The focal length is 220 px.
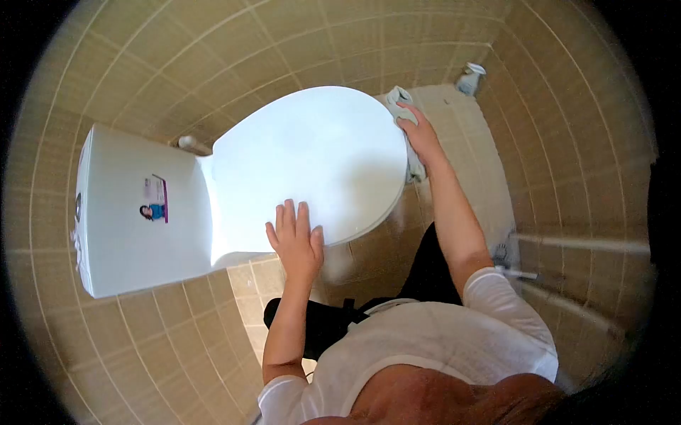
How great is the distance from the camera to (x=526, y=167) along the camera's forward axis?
0.571 meters

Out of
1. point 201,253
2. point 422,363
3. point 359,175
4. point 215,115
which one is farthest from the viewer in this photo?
point 215,115

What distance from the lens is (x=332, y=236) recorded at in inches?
16.64

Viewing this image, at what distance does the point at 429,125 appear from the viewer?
1.213ft

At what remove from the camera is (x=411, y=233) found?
2.590 ft

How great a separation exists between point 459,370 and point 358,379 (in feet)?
0.426

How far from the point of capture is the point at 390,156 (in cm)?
40.2

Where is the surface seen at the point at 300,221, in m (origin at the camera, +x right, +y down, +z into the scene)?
(-0.059, 0.016, 0.398)

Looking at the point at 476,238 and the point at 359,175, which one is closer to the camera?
the point at 476,238

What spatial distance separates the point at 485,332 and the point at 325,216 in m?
0.338

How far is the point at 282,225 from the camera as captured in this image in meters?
0.404

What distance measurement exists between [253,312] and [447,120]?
1232mm

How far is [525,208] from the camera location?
1.995ft

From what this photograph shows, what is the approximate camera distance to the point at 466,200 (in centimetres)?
34.4

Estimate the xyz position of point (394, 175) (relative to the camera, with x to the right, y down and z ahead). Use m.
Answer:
(0.118, -0.073, 0.404)

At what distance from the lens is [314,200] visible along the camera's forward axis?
0.422 metres

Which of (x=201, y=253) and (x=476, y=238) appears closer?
(x=476, y=238)

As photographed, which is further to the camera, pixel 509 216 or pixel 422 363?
pixel 509 216

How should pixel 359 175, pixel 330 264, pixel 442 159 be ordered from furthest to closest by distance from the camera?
pixel 330 264 → pixel 359 175 → pixel 442 159

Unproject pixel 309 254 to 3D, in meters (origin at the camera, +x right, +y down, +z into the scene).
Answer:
(-0.042, 0.074, 0.383)

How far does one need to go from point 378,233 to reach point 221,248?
55.2 centimetres

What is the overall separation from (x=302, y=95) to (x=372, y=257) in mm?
616

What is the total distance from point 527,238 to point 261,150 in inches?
38.76
